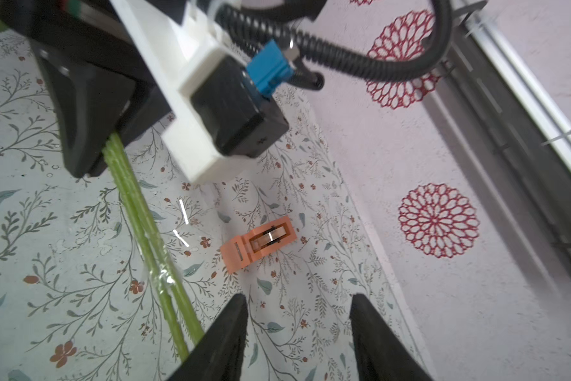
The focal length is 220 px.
**After going 10 cm forward, am I still short of the orange block-shaped tape dispenser? (Y/N)**
Y

**Looking at this frame, should the TCP go left to align with the orange block-shaped tape dispenser? (Y/N)**
Y

